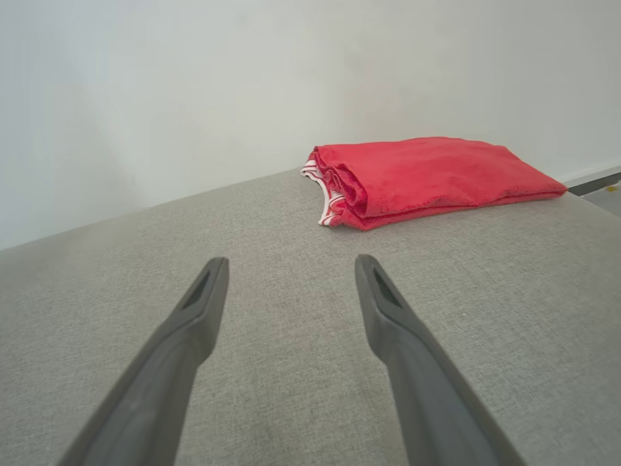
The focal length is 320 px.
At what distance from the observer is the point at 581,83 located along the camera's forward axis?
655 millimetres

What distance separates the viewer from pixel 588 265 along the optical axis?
0.716 ft

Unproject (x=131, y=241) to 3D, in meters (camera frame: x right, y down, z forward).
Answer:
(-0.188, 0.009, 0.325)

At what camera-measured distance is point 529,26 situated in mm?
570

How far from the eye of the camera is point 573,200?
0.940ft

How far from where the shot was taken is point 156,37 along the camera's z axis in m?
0.448

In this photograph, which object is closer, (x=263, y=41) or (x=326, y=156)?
(x=326, y=156)

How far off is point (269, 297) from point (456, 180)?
7.74 inches

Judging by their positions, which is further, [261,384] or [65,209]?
[65,209]

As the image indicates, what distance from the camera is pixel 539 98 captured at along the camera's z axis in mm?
648

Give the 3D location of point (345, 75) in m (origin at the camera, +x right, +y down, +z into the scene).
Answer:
(0.060, -0.269, 0.539)

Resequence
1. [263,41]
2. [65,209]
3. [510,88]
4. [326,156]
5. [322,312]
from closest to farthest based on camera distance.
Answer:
[322,312]
[326,156]
[263,41]
[65,209]
[510,88]

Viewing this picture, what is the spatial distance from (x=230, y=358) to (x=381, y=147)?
283mm

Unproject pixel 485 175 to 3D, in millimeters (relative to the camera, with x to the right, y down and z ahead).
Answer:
(163, -53, 298)

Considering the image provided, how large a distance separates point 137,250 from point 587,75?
0.890 meters

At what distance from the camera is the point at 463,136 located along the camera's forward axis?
651mm

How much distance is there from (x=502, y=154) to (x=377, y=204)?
176 mm

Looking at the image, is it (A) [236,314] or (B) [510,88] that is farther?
(B) [510,88]

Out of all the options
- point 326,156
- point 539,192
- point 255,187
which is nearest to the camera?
point 539,192

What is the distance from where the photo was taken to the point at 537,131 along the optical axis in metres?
0.687

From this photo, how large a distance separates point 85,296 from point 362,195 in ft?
0.808

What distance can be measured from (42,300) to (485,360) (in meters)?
0.339

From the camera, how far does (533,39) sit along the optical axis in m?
0.585
